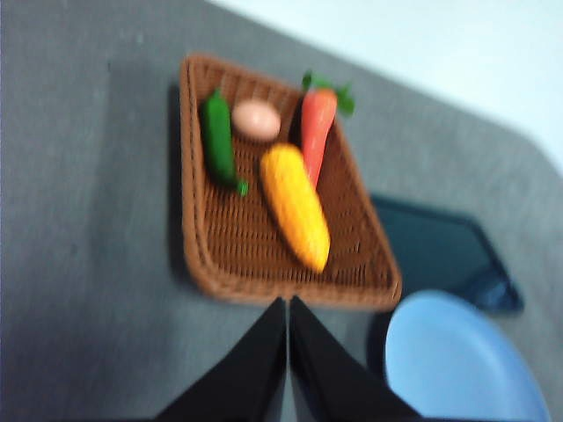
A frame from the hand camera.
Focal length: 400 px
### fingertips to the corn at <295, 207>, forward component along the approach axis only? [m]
0.252 metres

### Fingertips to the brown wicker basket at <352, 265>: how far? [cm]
28.1 centimetres

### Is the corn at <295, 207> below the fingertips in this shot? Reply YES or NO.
NO

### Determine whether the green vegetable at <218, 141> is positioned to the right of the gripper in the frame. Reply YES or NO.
NO

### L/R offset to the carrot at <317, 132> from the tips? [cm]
right 3.2 centimetres

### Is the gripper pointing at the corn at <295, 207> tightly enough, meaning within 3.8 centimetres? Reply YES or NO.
NO

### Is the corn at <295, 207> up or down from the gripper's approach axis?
down

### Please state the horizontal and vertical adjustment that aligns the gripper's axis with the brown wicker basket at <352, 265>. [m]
right 0.063 metres / down 0.117 metres

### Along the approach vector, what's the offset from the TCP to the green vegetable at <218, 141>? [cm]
29.7 centimetres

